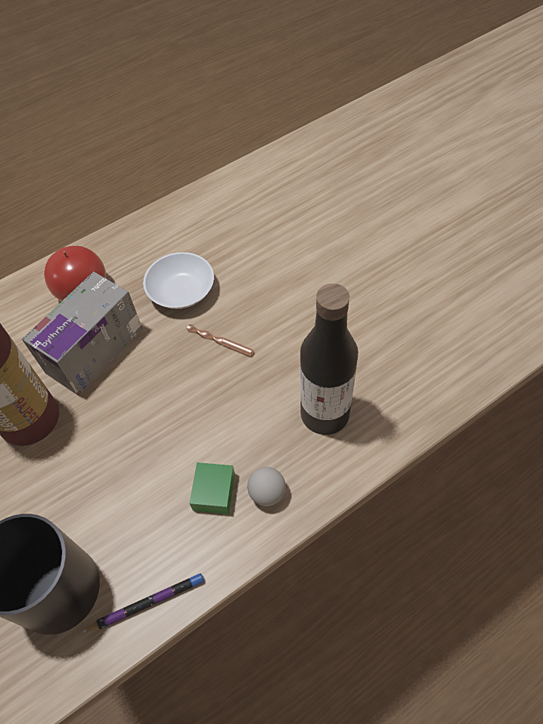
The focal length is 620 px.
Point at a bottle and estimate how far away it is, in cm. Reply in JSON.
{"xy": [328, 364], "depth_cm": 61.4}
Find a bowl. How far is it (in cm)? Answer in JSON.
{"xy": [178, 280], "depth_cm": 87.1}
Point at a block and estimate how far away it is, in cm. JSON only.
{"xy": [212, 488], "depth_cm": 68.5}
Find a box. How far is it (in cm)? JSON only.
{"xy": [84, 332], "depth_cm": 73.5}
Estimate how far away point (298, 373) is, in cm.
78.7
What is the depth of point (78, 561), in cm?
60.1
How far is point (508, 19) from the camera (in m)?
2.532
